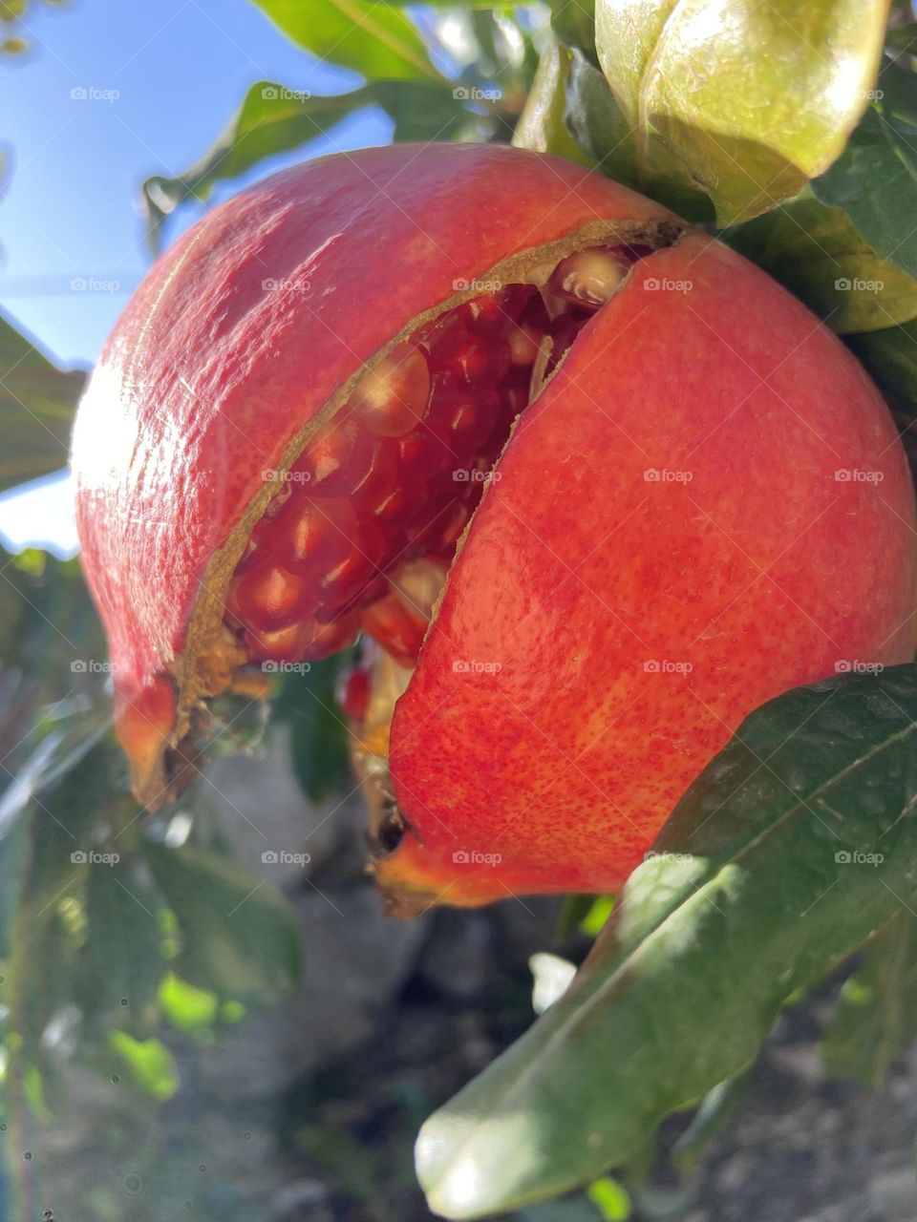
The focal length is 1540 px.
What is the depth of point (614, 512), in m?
0.119
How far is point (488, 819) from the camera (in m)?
0.129
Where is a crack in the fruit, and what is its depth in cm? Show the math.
Location: (514, 273)
Endpoints: (161, 762), (665, 219)
Apparent span = sqrt((665 - 161)**2 + (762 - 219)**2) = 741 px
Real span ~ 6.2 cm
Depth = focal length * real span / apparent span = 1540 * 6.2 / 741 = 12.9 cm
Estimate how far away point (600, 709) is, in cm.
12.1
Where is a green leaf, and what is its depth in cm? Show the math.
Location: (297, 127)
Endpoints: (143, 183), (449, 86)
Apparent span = sqrt((449 - 143)**2 + (183 - 86)**2) = 321 px
Real span ~ 4.0 cm
Depth = focal length * real span / apparent span = 1540 * 4.0 / 321 = 19.2 cm
